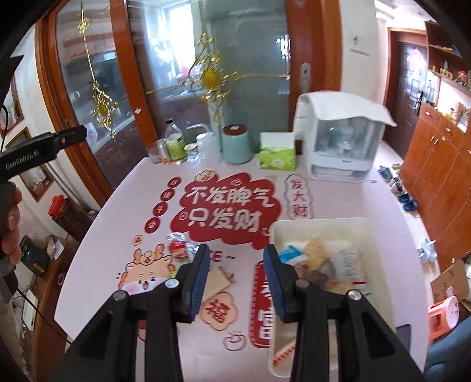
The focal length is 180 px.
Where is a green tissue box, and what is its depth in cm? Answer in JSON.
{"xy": [277, 155], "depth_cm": 60.5}
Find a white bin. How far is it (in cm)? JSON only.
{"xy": [321, 226], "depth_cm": 37.7}
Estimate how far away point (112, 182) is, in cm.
111.0
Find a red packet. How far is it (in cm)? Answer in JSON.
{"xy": [178, 248], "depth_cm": 41.7}
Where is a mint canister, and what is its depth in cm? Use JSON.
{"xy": [235, 144], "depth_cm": 62.1}
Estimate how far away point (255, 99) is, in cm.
60.4
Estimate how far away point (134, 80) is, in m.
0.537
